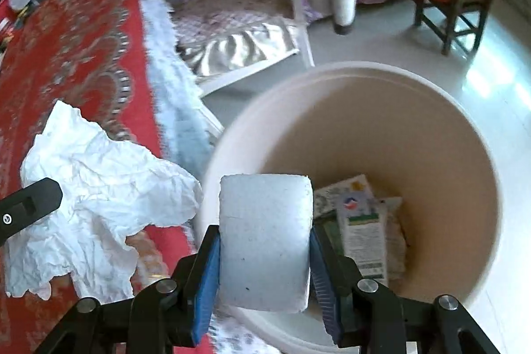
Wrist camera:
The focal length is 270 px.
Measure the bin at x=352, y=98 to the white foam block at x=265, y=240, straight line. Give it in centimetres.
22.4 centimetres
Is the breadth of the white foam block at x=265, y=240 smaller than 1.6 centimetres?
no
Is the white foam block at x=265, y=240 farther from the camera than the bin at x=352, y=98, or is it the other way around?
the bin
